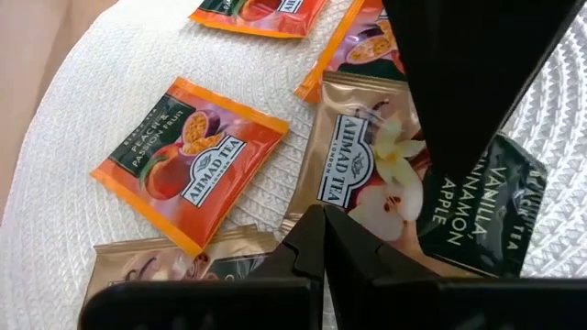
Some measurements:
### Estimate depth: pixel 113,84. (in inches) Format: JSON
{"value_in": 6.0}

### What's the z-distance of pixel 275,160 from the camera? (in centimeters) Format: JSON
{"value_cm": 11.3}

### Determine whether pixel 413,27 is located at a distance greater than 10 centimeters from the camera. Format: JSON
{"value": false}

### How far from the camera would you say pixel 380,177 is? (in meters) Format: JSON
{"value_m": 0.095}

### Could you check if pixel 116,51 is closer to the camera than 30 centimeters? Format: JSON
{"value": true}

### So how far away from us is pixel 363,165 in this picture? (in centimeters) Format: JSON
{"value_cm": 9.8}

